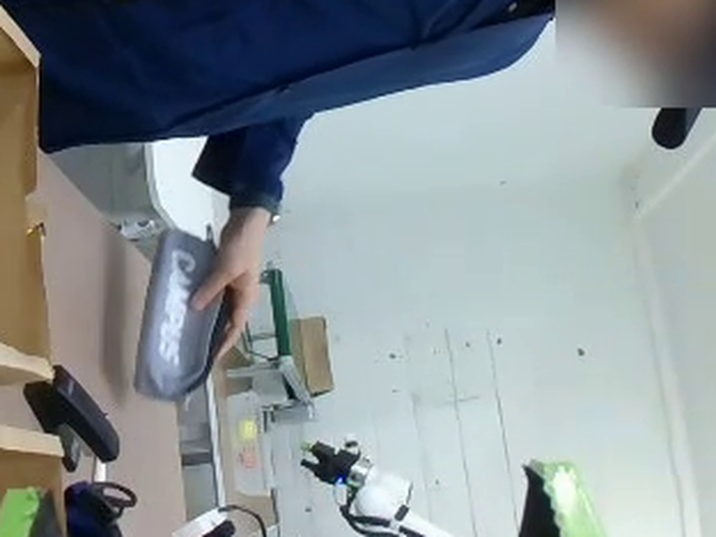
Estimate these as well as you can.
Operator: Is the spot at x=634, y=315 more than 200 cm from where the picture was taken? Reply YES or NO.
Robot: YES
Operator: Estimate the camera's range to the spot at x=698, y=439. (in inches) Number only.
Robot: 134.9
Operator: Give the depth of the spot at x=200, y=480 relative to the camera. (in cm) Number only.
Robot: 209.9
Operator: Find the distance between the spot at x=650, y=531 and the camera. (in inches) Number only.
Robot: 142.1
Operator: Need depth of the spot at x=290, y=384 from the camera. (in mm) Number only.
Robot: 2512
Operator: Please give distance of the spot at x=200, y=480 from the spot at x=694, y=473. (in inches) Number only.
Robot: 94.3
